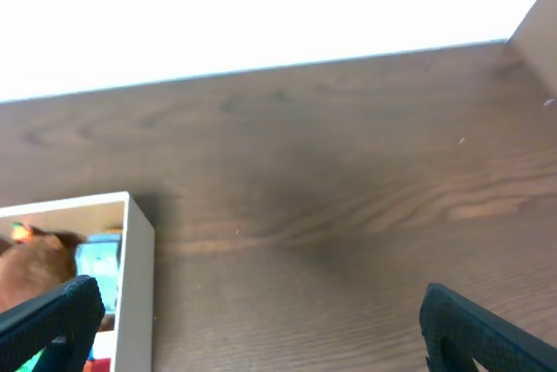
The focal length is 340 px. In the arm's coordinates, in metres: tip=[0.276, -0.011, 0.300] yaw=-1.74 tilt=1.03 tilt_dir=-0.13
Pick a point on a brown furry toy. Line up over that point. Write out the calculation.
Brown furry toy: pixel (33, 268)
Where the gripper would land: below the picture
Error right in the picture ≈ -0.246 m
Error up in the picture ≈ 0.096 m
Picture right, in the arm's axes = (cos(yaw), sin(yaw)) = (cos(-1.74), sin(-1.74)) = (-0.168, -0.986)
Picture up, in the arm's axes = (-sin(yaw), cos(yaw)) = (0.986, -0.168)
Move = error right * picture right + error up * picture up = -0.246 * (-0.168, -0.986) + 0.096 * (0.986, -0.168) = (0.136, 0.226) m
Goal = tip + move = (0.276, -0.011) + (0.136, 0.226) = (0.412, 0.215) m
Length of the move = sqrt(0.136^2 + 0.226^2) = 0.264 m
Lined up before the move (within 0.02 m)? 0.264 >= 0.02, so no
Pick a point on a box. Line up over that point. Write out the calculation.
Box: pixel (84, 215)
Where the gripper would land: below the picture
Error right in the picture ≈ -0.213 m
Error up in the picture ≈ 0.159 m
Picture right, in the arm's axes = (cos(yaw), sin(yaw)) = (cos(-1.74), sin(-1.74)) = (-0.168, -0.986)
Picture up, in the arm's axes = (-sin(yaw), cos(yaw)) = (0.986, -0.168)
Move = error right * picture right + error up * picture up = -0.213 * (-0.168, -0.986) + 0.159 * (0.986, -0.168) = (0.193, 0.183) m
Goal = tip + move = (0.276, -0.011) + (0.193, 0.183) = (0.469, 0.172) m
Length of the move = sqrt(0.193^2 + 0.183^2) = 0.266 m
Lined up before the move (within 0.02 m)? 0.266 >= 0.02, so no
